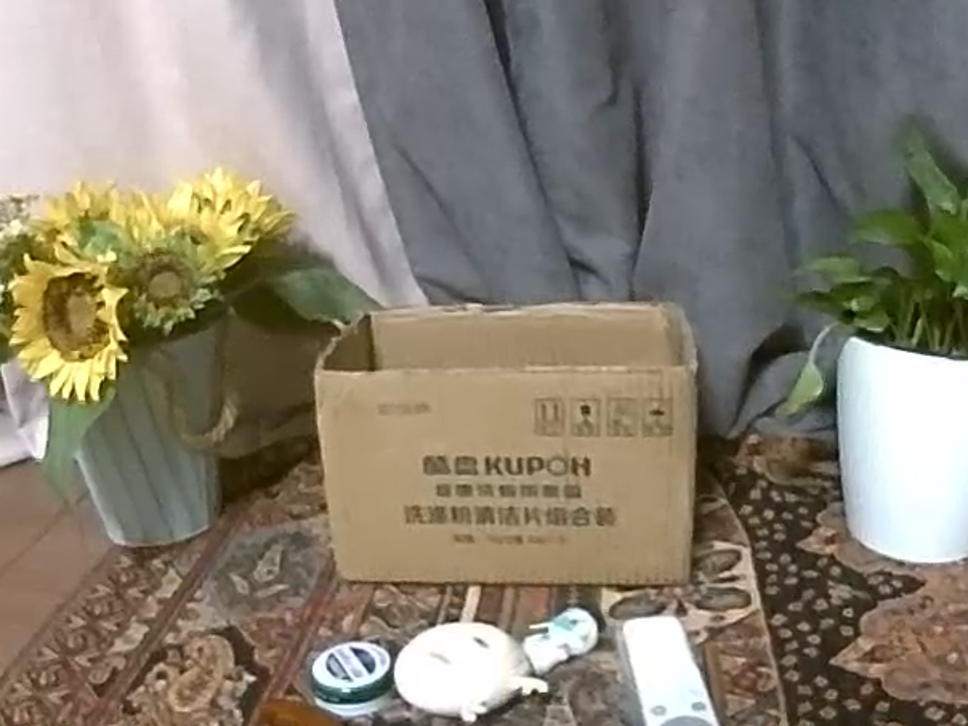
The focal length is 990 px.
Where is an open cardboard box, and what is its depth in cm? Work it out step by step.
Location: (508, 446)
Edges: (319, 444), (697, 444)
Apparent span = 697 - 319 = 378 px
Physical span ~ 23.0 cm
Depth = focal length * physical span / apparent span = 990 * 23.0 / 378 = 60.2 cm
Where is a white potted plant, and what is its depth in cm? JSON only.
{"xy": [933, 398], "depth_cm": 58.4}
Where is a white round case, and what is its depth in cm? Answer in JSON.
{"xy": [460, 670], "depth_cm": 50.0}
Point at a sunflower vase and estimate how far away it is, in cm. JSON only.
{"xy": [140, 398], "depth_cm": 63.4}
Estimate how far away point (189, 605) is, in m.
0.626
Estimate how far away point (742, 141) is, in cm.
65.3
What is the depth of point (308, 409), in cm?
84.3
